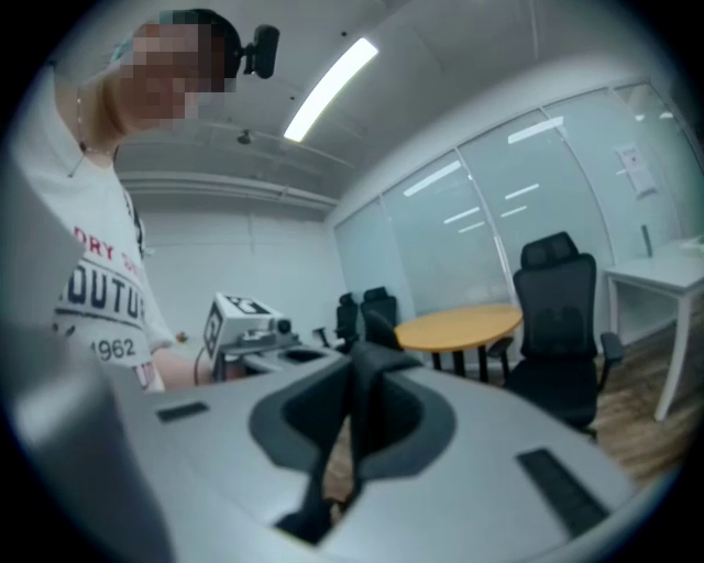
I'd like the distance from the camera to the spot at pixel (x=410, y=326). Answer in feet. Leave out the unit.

4.5

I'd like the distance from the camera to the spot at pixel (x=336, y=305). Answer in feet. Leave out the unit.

8.8

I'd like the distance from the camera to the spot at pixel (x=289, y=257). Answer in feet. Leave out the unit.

7.9

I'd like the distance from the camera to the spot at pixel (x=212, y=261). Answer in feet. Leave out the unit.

5.7

